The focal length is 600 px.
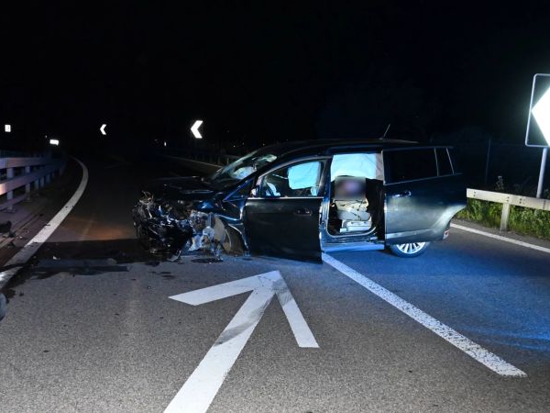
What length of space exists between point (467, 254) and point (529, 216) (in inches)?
126

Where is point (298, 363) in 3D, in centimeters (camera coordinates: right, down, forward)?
(17, 117, 449)

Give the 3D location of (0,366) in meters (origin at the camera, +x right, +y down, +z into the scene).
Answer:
(-1.94, 1.14, 4.10)

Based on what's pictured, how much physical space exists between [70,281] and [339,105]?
36.3 meters

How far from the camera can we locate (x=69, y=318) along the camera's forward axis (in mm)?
5263

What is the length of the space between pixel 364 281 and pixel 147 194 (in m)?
3.15

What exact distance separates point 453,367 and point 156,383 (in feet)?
7.25

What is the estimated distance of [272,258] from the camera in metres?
8.18

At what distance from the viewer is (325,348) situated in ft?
15.9

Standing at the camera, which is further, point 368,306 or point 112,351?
point 368,306

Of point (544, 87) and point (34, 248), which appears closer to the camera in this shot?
point (34, 248)

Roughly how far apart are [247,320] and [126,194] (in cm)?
1173

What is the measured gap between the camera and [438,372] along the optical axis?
4498 millimetres

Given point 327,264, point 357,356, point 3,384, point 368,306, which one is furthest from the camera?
point 327,264

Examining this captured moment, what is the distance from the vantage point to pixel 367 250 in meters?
8.93

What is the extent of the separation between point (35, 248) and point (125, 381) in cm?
492

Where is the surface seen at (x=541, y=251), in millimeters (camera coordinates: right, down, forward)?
(4097, 688, 9654)

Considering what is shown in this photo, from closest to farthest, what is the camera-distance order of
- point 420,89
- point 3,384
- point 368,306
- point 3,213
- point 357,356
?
point 3,384, point 357,356, point 368,306, point 3,213, point 420,89

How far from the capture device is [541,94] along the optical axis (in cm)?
1195

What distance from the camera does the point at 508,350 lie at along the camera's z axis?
5060 mm

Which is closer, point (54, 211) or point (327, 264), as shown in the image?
point (327, 264)

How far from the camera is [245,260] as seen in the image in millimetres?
8143

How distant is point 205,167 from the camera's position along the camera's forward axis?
1196 inches
